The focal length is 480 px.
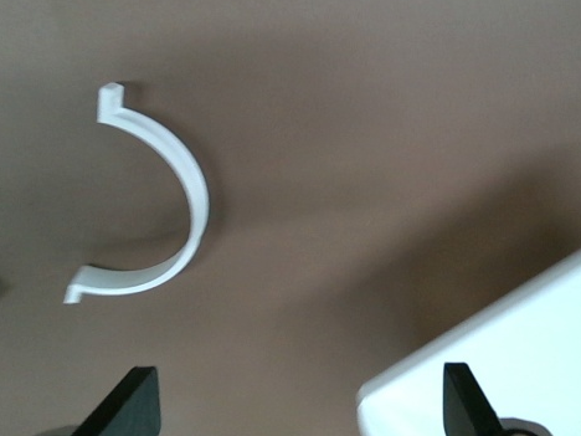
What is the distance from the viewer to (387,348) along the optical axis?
47.5 centimetres

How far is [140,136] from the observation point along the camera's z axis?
0.37 meters

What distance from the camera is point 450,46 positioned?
34.4 cm

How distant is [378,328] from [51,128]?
331 millimetres

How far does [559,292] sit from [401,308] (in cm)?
17.7

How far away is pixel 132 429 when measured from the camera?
138 millimetres

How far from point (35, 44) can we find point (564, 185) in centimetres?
43.1

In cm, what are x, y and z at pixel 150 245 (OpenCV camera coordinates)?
(-12.0, 2.3, 42.9)

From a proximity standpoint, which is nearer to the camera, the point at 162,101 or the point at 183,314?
the point at 162,101

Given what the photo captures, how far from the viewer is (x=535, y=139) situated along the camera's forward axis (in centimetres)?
37.3

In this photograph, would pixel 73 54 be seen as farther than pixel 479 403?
Yes

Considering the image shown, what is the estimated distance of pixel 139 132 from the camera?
37.0 centimetres

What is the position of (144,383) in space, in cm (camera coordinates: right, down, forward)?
(-4.2, 4.8, 14.5)

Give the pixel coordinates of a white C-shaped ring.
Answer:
[198, 200]

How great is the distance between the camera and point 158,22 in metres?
0.35

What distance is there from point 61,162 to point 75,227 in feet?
0.19

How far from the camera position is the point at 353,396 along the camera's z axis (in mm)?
505

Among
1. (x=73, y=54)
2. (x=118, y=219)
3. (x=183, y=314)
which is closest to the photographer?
(x=73, y=54)
